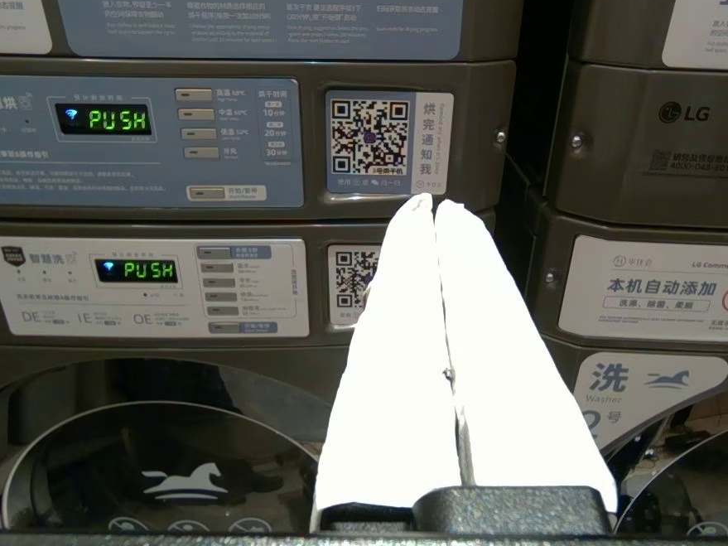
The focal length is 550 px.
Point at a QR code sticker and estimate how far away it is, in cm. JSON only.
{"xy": [370, 122], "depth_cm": 43.3}
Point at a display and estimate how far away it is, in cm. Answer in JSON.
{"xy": [108, 120], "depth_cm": 41.8}
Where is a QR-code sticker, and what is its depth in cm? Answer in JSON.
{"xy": [352, 258], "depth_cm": 49.0}
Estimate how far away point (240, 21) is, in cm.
38.8
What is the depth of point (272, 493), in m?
0.654
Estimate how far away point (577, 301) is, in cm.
52.1
